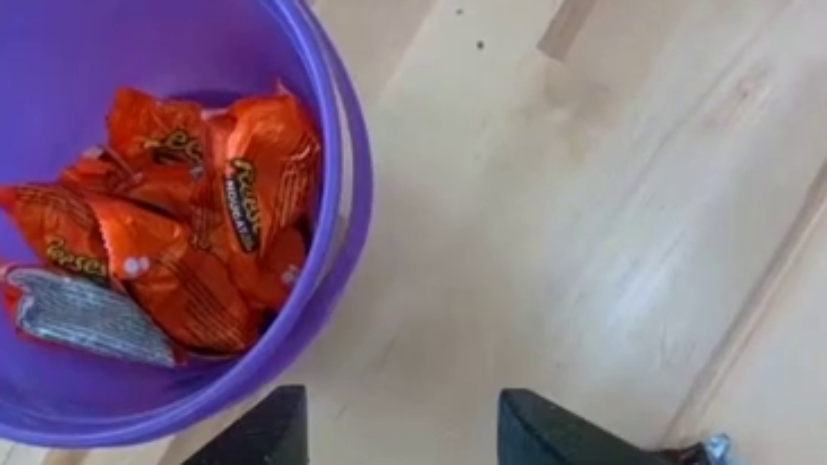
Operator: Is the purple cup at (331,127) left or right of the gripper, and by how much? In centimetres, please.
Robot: I'd say 1.2 centimetres to the left.
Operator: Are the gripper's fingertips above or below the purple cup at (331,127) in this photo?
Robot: In the photo, the gripper's fingertips are below the purple cup at (331,127).
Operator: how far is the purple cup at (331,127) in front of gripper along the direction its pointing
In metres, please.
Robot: 0.088 metres from the fingertips.
